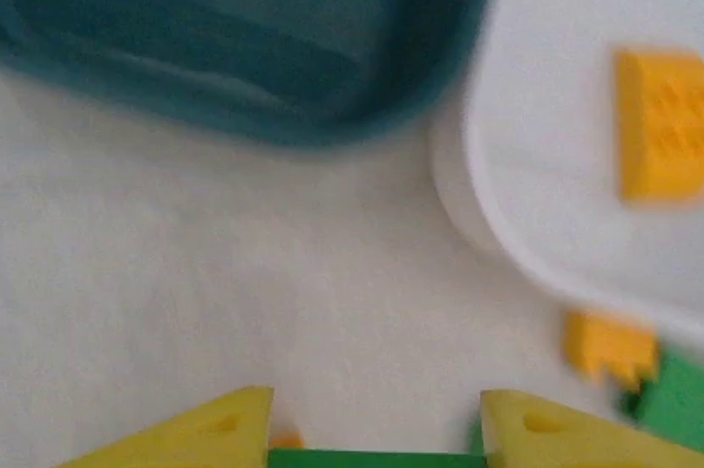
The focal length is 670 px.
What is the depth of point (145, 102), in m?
0.166
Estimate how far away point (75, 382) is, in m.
0.212
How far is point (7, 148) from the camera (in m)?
0.213
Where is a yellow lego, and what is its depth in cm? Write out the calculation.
Position in the image: (664, 87)
Edge pixels: (663, 51), (669, 200)
Size in pixels = sqrt((669 - 663)^2 + (200 - 51)^2) = 149 px
True size ≈ 5.8 cm
Distance = focal length * true size / size in pixels = 670 * 5.8 / 149 = 26.1 cm
